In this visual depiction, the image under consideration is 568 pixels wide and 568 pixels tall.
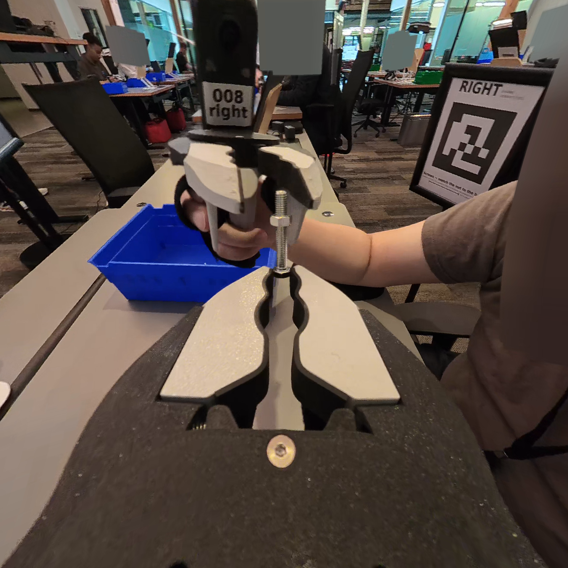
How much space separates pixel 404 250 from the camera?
1.216ft

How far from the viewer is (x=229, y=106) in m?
0.197

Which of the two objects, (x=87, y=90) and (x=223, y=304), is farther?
(x=87, y=90)

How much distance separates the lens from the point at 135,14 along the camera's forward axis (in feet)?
16.193

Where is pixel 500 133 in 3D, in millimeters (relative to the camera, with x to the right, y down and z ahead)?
(478, -332, 525)

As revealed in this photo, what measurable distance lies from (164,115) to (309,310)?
5.591 meters

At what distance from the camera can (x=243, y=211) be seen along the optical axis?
0.107m

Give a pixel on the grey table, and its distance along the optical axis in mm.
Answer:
[89,361], 364 mm

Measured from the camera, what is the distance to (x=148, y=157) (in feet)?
4.656

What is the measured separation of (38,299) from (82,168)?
3.830 metres

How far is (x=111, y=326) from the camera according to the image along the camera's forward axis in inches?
16.24

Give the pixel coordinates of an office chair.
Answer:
(92, 132)

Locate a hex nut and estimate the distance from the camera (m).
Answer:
(280,220), 0.112 m

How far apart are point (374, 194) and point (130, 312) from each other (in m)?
2.568

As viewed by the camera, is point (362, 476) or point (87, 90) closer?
point (362, 476)

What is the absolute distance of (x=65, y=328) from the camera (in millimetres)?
411

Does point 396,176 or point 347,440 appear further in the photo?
point 396,176

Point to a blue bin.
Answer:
(184, 279)

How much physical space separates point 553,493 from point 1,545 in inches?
21.73

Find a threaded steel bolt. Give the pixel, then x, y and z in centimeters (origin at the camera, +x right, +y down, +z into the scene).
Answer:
(281,243), at (-0.1, -2.1, 12.0)

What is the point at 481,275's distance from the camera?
0.317m

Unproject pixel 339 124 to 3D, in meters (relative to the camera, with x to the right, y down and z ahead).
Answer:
(0.449, -1.301, 1.939)
